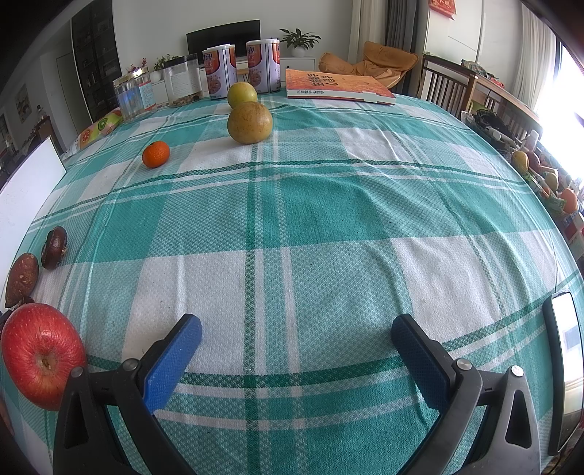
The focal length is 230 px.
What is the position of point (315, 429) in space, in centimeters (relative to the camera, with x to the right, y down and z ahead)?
(1.0, 8.2, 8.0)

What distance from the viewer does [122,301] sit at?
0.115 m

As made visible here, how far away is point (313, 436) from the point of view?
0.255 ft

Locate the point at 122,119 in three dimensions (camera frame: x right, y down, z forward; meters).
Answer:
(-0.422, -0.323, 0.355)

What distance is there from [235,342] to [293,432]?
0.055 m

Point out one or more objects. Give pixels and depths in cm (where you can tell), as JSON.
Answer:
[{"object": "tangerine", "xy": [156, 154], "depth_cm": 19.9}, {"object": "book", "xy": [336, 86], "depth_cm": 32.9}, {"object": "red apple", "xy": [42, 356]}, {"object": "green-and-white checked cloth", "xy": [329, 205], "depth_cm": 16.5}]

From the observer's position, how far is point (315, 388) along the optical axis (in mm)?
93

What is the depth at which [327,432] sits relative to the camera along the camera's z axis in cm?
7.8

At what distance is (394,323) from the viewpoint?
0.106 m

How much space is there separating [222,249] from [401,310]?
0.117 m

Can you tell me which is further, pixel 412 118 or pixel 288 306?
pixel 412 118

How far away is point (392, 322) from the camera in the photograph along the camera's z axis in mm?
111

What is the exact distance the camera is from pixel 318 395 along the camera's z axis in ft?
0.297

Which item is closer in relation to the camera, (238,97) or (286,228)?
(286,228)

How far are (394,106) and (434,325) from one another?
0.411 m

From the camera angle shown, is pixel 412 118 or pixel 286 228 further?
pixel 412 118

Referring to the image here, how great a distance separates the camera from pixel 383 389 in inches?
3.53

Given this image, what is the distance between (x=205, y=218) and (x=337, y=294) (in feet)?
0.358
